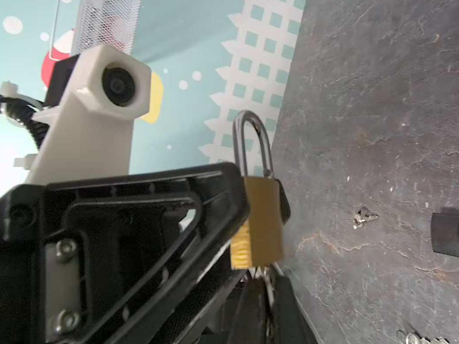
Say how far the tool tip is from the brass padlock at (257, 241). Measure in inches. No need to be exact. Approx. 1 in
